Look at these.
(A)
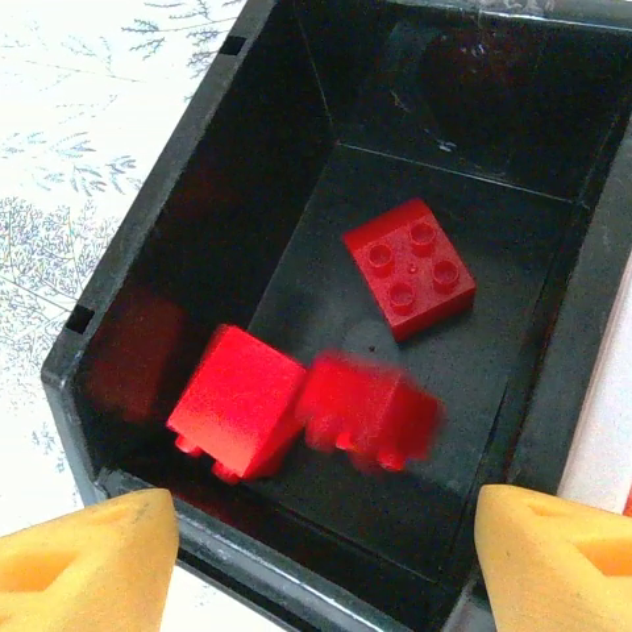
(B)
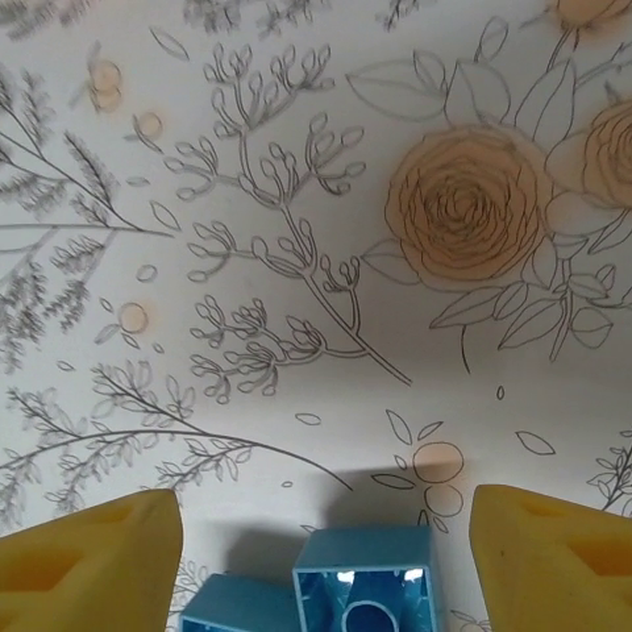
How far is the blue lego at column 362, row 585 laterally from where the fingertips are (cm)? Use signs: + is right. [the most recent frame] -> 0.9
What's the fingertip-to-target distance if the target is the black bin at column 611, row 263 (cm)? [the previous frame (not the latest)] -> 7.6
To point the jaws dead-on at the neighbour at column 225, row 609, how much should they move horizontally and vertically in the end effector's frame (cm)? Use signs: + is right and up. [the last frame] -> (-2.5, -4.9)
